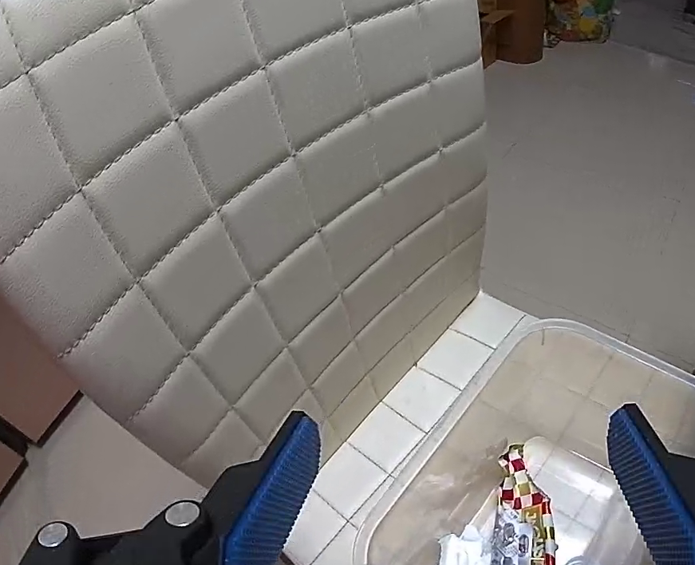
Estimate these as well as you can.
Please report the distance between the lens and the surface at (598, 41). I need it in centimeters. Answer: Around 204.9 cm
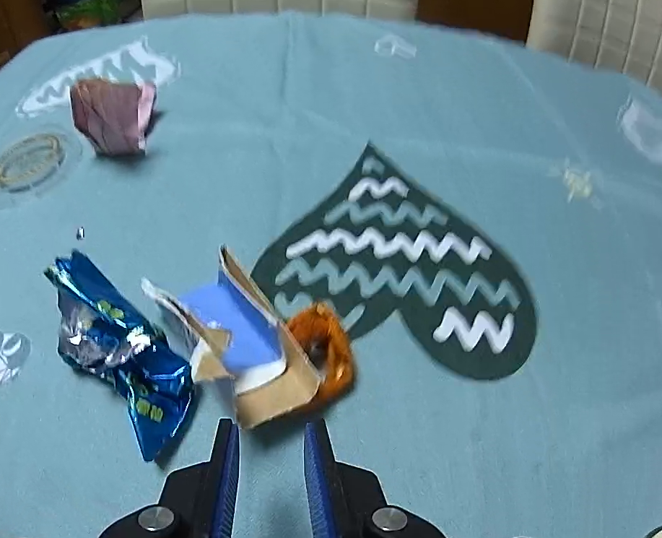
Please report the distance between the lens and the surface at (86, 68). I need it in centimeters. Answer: Around 38.5 cm
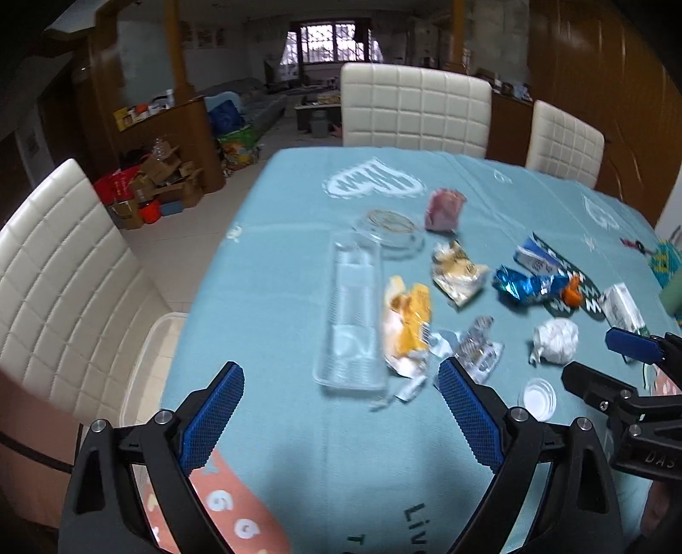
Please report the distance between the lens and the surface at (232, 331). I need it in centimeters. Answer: Around 23.3 cm
